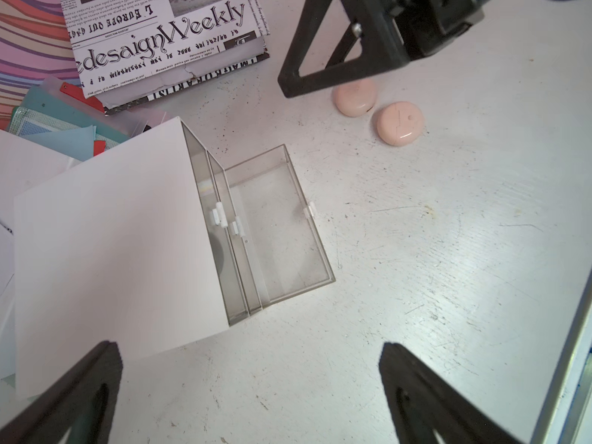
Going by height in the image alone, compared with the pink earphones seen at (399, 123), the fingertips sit lower.
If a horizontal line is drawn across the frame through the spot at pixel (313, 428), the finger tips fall above it.
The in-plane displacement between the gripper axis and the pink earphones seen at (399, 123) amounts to 158 mm to the right and 46 mm up.
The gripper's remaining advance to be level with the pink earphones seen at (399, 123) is 238 mm.
